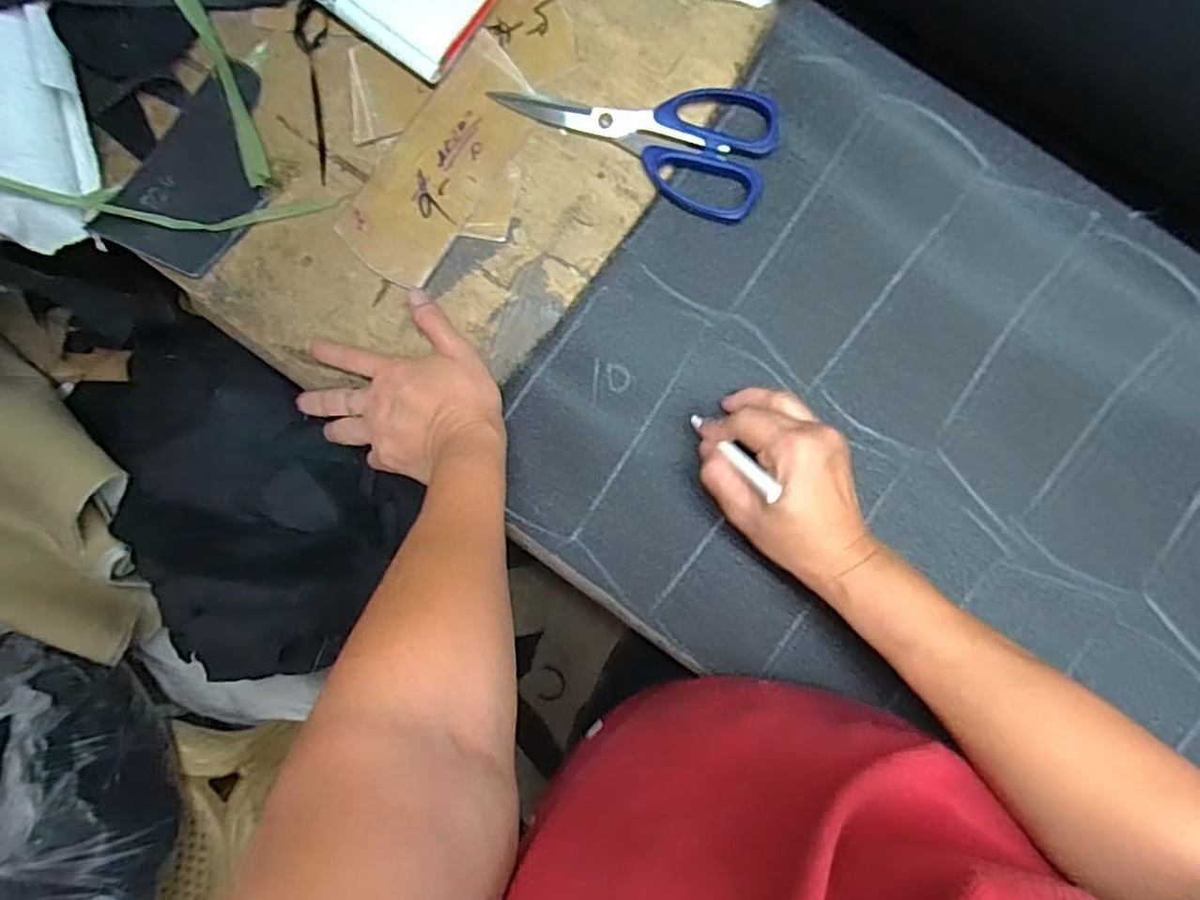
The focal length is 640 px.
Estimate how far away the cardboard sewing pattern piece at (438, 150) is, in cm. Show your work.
Edges: (524, 77), (375, 274)
Actual size ~ 16.5 cm
Size in pixels = sqrt((524 - 375)**2 + (274 - 77)**2) = 247 px
Depth = focal length * actual size / size in pixels = 640 * 16.5 / 247 = 42.8 cm
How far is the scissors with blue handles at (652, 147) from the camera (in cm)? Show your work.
Edges: (498, 103), (773, 103)
Actual size ~ 18.0 cm
Size in pixels = 773 - 498 = 275 px
Depth = focal length * actual size / size in pixels = 640 * 18.0 / 275 = 41.9 cm
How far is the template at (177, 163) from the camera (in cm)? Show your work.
Edges: (256, 73), (124, 246)
Actual size ~ 14.8 cm
Size in pixels = sqrt((256 - 124)**2 + (246 - 73)**2) = 218 px
Depth = focal length * actual size / size in pixels = 640 * 14.8 / 218 = 43.4 cm
